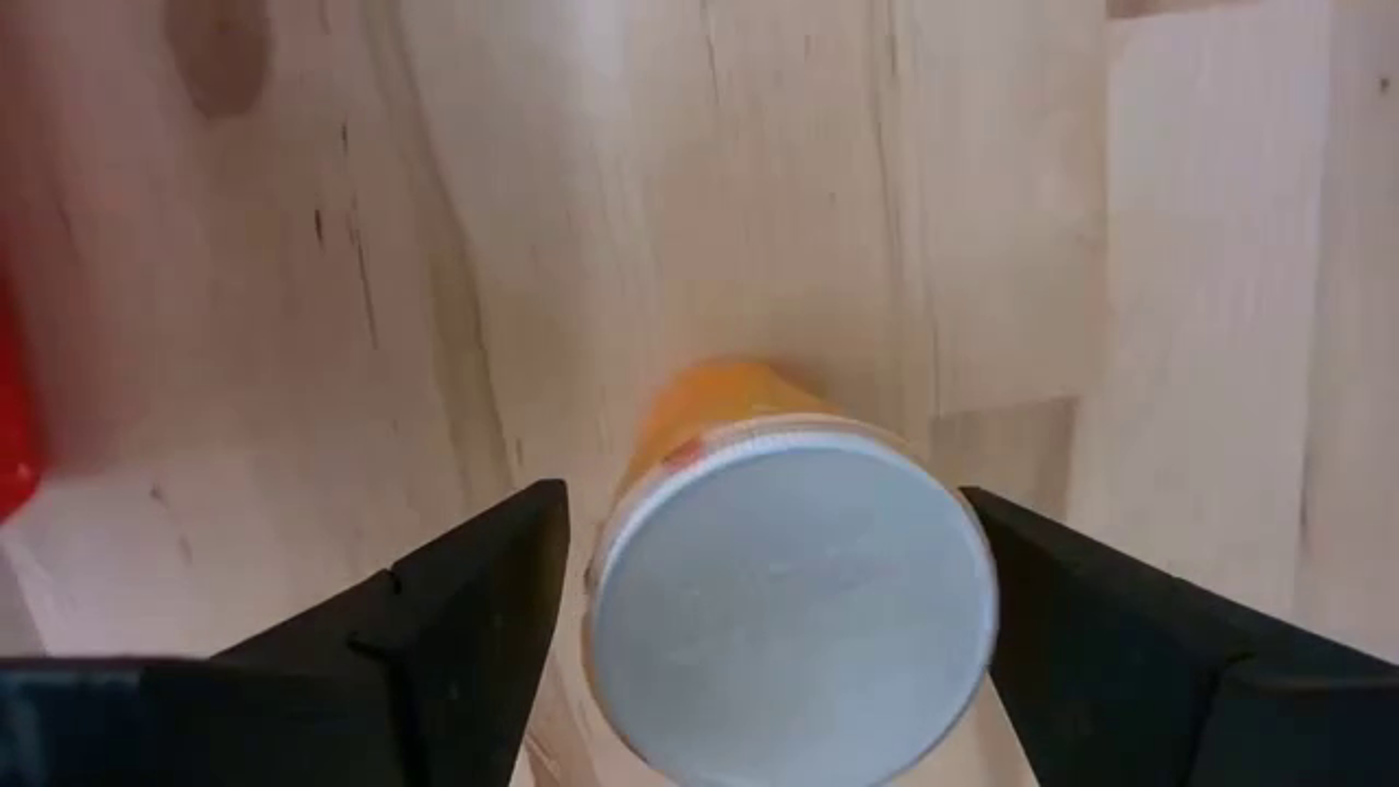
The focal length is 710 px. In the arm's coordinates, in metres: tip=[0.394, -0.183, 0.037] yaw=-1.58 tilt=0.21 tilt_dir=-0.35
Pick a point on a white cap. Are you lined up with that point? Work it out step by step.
White cap: at (788, 602)
Spot straight below the gripper: (769, 523)
Offset right in the picture: about -0.003 m
Offset up in the picture: about 0.003 m
Picture right, in the arm's axes = (cos(yaw), sin(yaw)) = (cos(-1.58), sin(-1.58)) = (-0.009, -1.000)
Picture up, in the arm's axes = (-sin(yaw), cos(yaw)) = (1.000, -0.009)
Move = offset right * picture right + offset up * picture up = -0.003 * (-0.009, -1.000) + 0.003 * (1.000, -0.009) = (0.003, 0.003) m
Target = tip + move = (0.394, -0.183) + (0.003, 0.003) = (0.397, -0.180) m
Distance to move = sqrt(0.003^2 + 0.003^2) = 0.004 m
Lined up (within 0.02 m)? 0.004 < 0.02, so yes
